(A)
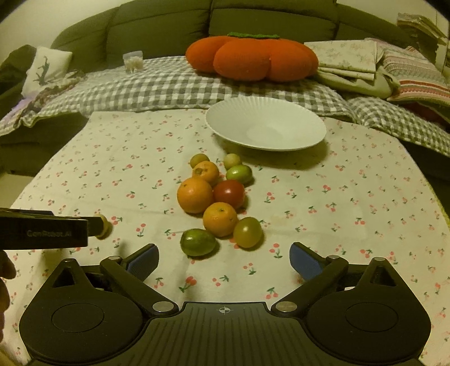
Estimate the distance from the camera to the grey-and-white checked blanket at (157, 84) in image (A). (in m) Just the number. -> 0.448
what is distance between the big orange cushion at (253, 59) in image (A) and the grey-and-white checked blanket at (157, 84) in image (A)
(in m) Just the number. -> 0.237
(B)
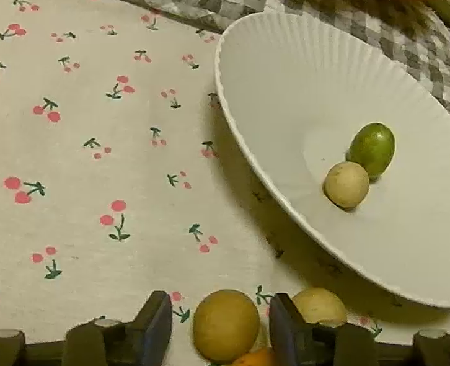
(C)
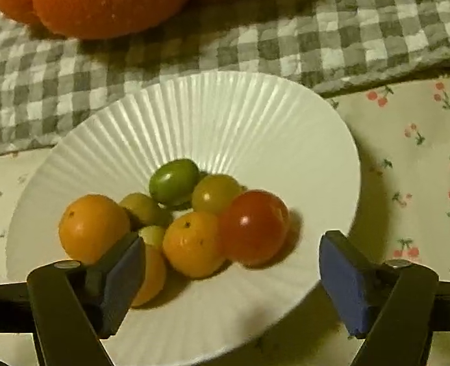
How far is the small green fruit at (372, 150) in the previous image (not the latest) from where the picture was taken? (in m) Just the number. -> 0.258
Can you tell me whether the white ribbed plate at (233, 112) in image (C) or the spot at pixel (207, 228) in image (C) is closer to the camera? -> spot at pixel (207, 228) in image (C)
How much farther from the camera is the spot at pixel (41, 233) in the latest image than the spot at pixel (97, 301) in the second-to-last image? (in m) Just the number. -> 0.121
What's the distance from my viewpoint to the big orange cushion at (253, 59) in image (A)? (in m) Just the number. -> 0.377
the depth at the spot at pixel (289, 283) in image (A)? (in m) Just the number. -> 0.175
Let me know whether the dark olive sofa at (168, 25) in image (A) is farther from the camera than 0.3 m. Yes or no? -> yes
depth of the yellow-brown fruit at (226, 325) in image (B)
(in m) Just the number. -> 0.155
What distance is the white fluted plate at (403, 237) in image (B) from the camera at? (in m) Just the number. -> 0.245
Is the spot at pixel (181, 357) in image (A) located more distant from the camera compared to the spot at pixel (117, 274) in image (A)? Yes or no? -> no
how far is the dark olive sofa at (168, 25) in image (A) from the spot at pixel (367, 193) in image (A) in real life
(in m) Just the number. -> 1.028
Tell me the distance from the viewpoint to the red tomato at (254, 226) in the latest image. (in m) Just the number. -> 0.225
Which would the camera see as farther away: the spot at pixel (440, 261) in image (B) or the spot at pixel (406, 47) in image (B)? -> spot at pixel (406, 47) in image (B)
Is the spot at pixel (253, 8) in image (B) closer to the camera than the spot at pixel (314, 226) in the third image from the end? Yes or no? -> no
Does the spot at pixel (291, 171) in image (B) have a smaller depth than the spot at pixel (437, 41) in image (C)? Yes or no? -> yes
